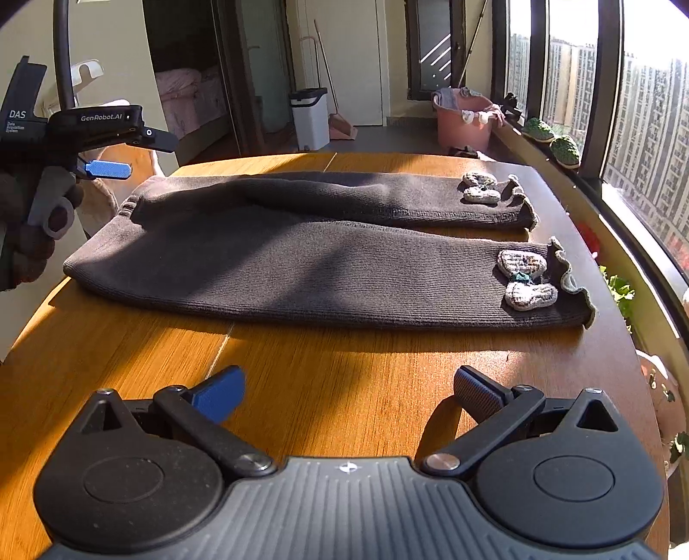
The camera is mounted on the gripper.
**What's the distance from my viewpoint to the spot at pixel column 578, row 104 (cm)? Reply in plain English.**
The spot at pixel column 578, row 104 lies at roughly 102.4 cm from the camera.

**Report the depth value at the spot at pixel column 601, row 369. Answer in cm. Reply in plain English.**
Relative to the camera, the spot at pixel column 601, row 369 sits at a depth of 14.2 cm.

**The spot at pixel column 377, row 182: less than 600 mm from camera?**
yes

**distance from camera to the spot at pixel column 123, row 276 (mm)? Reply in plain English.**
The estimated depth of the spot at pixel column 123, row 276 from the camera is 227 mm.

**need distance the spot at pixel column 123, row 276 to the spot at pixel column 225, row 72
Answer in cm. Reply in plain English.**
The spot at pixel column 225, row 72 lies at a distance from the spot at pixel column 123, row 276 of about 155.0 cm.

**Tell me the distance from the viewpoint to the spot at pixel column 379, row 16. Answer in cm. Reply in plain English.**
The spot at pixel column 379, row 16 is at a depth of 166.9 cm.

